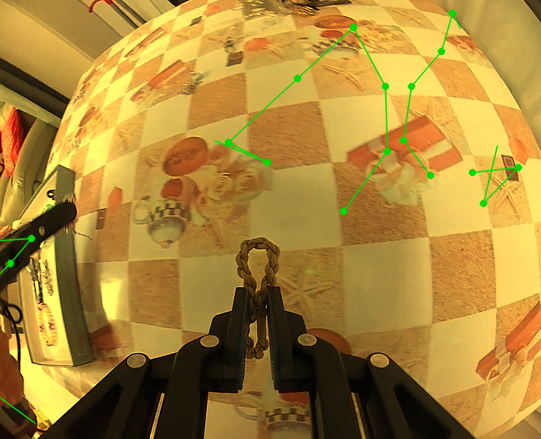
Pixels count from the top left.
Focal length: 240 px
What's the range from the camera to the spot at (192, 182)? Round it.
approx. 0.20 meters
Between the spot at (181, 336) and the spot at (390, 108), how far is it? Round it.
approx. 0.26 meters
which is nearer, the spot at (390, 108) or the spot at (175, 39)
the spot at (390, 108)
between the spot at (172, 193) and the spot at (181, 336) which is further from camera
the spot at (172, 193)
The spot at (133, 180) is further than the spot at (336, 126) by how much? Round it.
approx. 0.05 meters
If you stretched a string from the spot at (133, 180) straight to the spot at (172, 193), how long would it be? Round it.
approx. 0.06 meters
